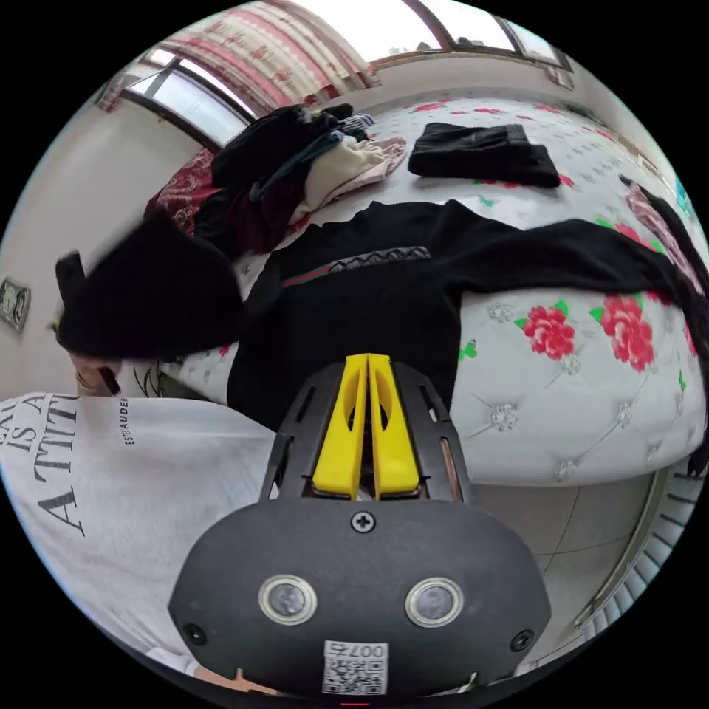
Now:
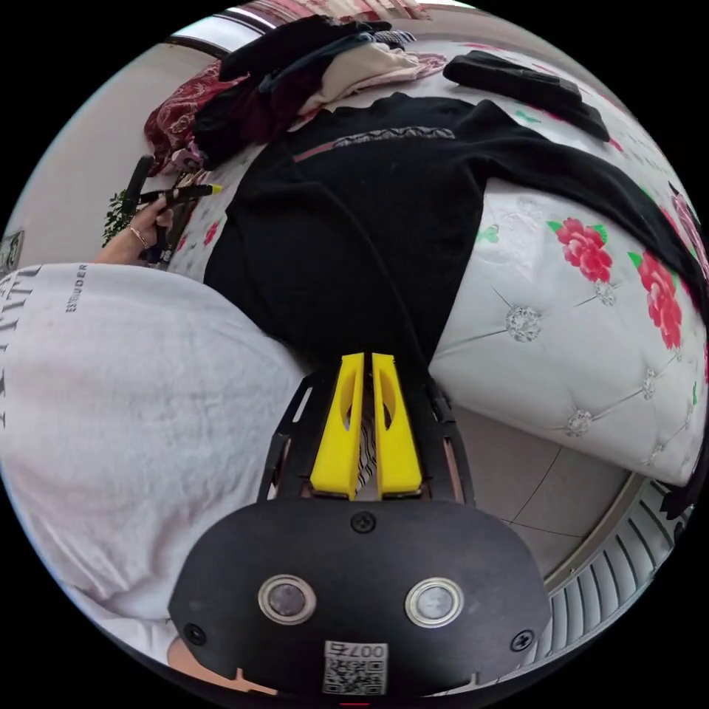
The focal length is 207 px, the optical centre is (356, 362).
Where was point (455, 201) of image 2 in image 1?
[438, 328]
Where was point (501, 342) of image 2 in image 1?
[488, 436]
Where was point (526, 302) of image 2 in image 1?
[504, 400]
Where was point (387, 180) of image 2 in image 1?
[382, 312]
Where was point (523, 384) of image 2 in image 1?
[511, 459]
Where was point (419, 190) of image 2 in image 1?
[409, 321]
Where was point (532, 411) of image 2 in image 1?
[523, 475]
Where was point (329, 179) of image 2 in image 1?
[332, 309]
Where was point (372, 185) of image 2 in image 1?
[371, 318]
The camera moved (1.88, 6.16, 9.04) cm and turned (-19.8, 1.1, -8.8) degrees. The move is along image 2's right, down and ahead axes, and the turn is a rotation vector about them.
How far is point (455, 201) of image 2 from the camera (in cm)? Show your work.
Same point in image 1: (438, 328)
Lens distortion: too large to triangulate
Depth by eye ~ 19.5 cm
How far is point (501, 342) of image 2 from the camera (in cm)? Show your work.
Same point in image 1: (488, 436)
Lens distortion: too large to triangulate
Depth by eye ~ 18.9 cm
